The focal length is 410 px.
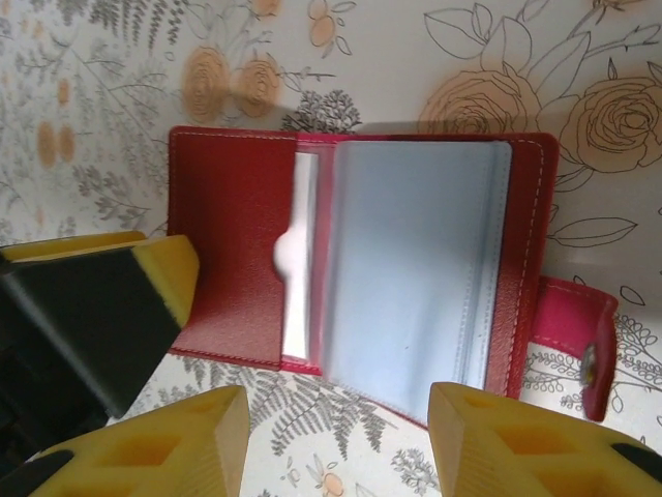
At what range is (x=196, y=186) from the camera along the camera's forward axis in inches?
6.98

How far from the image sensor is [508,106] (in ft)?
0.420

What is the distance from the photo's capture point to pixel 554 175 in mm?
113

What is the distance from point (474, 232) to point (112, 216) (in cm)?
25.8

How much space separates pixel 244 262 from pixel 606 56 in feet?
0.476

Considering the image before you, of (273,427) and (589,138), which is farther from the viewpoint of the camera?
(273,427)

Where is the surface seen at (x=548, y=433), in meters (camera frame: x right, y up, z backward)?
(0.037, -0.032, -0.069)

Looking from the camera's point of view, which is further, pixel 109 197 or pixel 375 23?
pixel 109 197

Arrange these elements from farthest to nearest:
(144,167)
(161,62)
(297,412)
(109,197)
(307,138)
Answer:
(109,197), (144,167), (161,62), (297,412), (307,138)

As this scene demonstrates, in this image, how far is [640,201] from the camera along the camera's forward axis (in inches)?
4.35

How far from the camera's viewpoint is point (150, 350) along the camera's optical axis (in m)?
0.143

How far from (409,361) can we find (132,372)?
9.6 cm

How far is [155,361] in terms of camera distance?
0.475 ft

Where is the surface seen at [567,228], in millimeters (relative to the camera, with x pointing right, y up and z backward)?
(71, 6, -122)

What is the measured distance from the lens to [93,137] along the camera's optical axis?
29.0 cm

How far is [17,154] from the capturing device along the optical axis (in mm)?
381

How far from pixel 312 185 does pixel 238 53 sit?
8.6 centimetres

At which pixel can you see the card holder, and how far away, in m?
(221, 238), 0.178 m

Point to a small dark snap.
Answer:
(588, 367)
